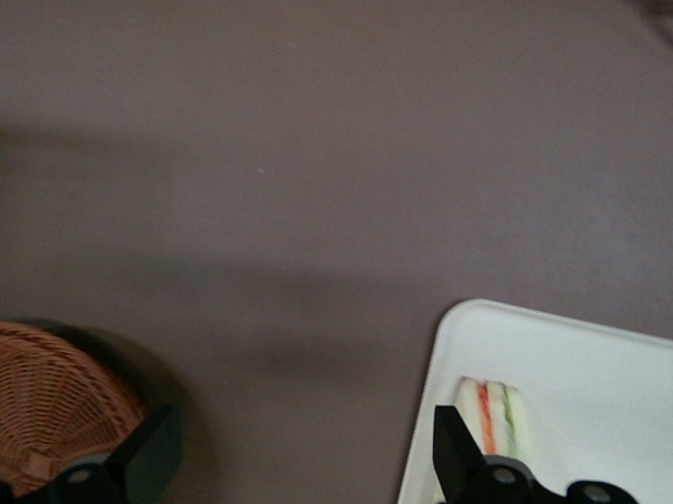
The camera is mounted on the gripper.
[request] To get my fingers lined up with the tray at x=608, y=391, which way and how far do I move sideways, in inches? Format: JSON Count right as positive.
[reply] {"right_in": 8.8}
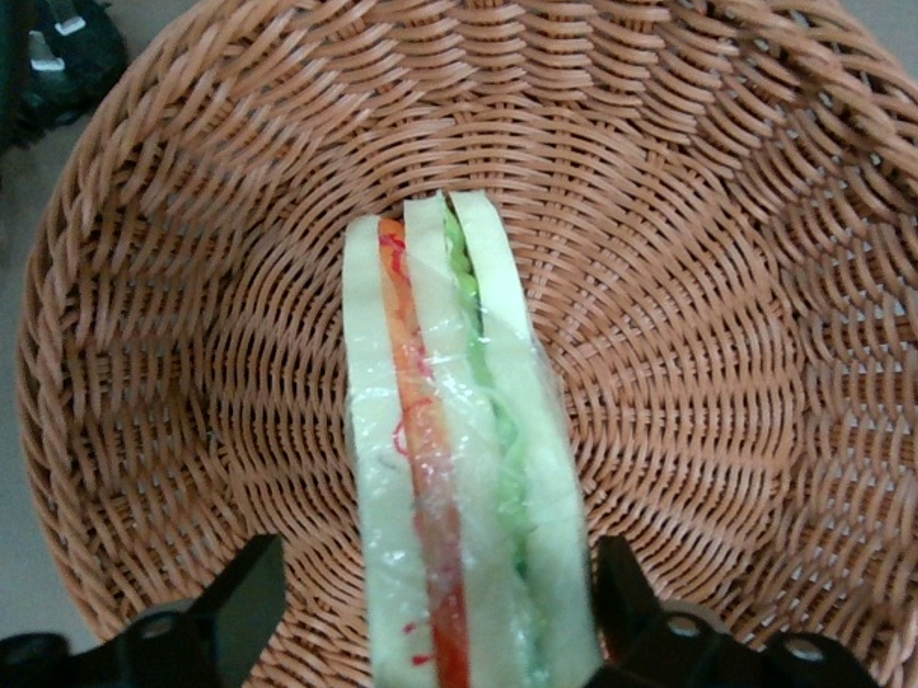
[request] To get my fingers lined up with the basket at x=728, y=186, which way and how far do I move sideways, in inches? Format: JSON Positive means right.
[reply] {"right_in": 3.6}
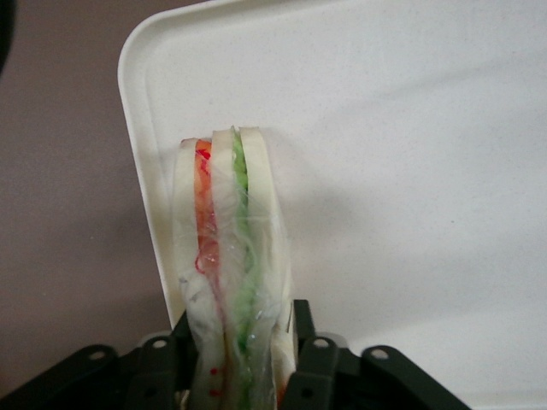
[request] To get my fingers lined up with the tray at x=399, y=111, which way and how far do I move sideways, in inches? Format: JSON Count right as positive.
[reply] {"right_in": 3.2}
